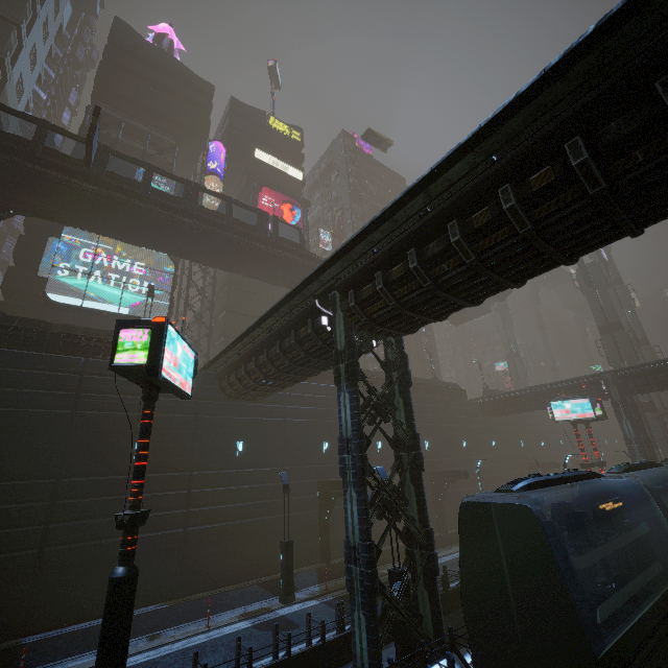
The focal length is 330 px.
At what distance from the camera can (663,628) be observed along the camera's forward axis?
8.38 meters

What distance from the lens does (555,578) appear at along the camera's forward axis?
22.5 ft

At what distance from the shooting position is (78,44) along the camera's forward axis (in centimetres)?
6788

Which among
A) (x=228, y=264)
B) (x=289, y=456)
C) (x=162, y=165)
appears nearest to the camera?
(x=289, y=456)

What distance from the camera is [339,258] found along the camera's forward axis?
11.0 m

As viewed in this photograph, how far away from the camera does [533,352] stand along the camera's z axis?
78312mm

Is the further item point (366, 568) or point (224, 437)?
point (224, 437)

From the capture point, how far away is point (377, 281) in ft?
33.4

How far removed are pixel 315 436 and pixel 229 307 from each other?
61.8ft

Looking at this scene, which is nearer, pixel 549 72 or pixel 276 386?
pixel 549 72

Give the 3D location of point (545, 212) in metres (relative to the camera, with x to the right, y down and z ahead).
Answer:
(4.37, -2.51, 6.90)

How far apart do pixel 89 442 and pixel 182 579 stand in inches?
338

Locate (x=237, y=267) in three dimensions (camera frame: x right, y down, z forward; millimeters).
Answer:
(-8848, -6074, 30609)

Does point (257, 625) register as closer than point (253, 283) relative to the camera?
Yes

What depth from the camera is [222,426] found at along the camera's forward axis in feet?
68.7

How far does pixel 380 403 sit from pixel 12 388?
57.3 ft

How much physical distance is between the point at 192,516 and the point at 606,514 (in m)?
18.6

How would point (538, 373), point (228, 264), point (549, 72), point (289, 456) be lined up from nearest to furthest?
point (549, 72) < point (289, 456) < point (228, 264) < point (538, 373)

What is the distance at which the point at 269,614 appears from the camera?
14422 mm

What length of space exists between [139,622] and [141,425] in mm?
12408

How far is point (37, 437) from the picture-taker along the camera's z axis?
15914 millimetres

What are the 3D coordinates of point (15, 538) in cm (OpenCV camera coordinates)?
(-1366, 874, 1431)

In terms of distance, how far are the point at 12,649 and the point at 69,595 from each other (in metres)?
2.25
